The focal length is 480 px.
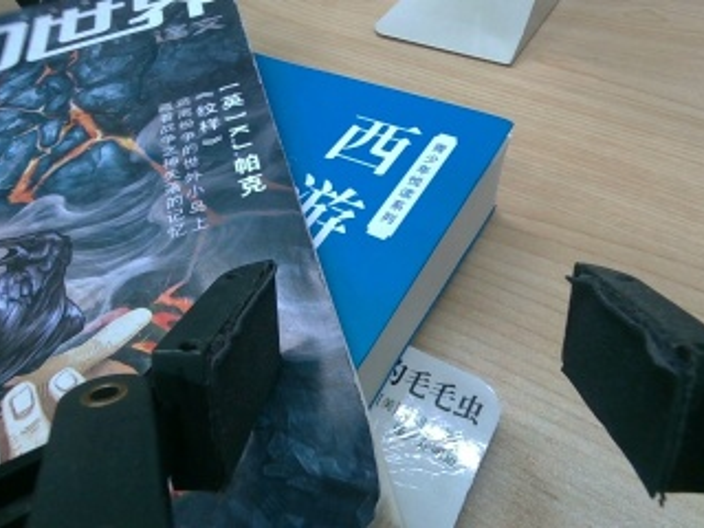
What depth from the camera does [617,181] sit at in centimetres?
18.4

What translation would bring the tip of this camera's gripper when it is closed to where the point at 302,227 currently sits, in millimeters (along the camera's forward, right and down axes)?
(-3, -27, -15)

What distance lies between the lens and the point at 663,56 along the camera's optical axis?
0.221m

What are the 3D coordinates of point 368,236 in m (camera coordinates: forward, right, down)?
(0.132, 0.005, -0.008)

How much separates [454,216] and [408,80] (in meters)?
0.133

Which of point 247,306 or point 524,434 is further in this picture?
point 524,434

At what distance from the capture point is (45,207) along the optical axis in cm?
13.3

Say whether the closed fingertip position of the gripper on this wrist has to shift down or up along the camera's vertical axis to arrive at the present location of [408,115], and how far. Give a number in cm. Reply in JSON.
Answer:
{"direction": "up", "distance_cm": 5.6}

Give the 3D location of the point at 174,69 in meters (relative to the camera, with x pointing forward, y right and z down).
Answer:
(0.175, -0.063, -0.070)

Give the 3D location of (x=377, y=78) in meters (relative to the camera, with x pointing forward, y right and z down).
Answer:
(0.245, 0.013, -0.095)

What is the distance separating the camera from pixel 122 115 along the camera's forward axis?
0.536 feet

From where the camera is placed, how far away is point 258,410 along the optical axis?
0.079 meters

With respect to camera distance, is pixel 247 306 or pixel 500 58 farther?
pixel 500 58

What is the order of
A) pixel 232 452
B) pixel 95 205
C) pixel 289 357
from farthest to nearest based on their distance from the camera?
pixel 95 205 > pixel 289 357 > pixel 232 452

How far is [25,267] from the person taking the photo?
11.6 cm

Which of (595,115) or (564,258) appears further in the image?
(595,115)

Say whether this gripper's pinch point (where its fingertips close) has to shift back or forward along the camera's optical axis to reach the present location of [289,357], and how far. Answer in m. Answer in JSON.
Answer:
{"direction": "back", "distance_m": 0.021}

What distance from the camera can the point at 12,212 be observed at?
0.134m

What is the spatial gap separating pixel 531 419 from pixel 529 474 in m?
0.016

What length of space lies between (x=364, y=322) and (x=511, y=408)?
0.199 ft

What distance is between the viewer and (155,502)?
0.155 ft

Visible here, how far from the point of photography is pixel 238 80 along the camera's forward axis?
167 millimetres

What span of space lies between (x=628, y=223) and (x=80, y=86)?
207mm

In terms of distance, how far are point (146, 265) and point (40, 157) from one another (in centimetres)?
7.5

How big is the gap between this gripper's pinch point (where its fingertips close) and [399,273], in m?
0.013

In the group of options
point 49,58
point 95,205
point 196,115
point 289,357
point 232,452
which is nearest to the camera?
point 232,452

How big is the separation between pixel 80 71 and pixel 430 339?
0.162 meters
